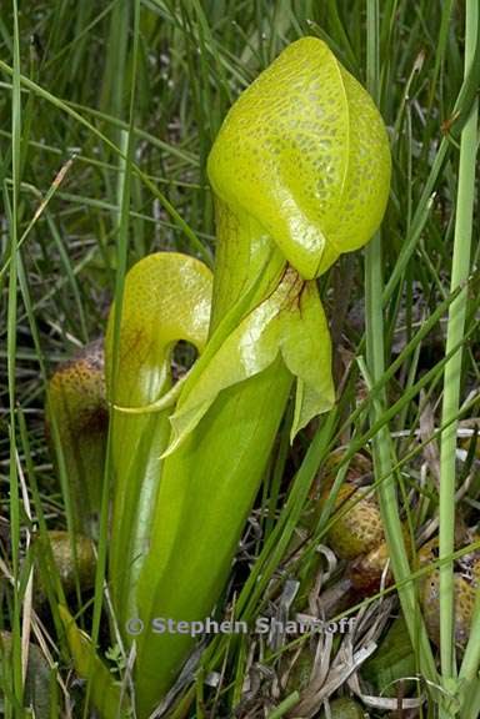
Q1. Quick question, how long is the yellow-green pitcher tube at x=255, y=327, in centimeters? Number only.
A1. 25.0

